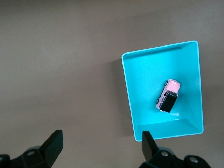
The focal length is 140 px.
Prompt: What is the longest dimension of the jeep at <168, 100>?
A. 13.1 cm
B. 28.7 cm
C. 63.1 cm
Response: A

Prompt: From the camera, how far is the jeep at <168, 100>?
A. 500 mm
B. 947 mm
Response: A

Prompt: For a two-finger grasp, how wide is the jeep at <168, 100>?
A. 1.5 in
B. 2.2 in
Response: B

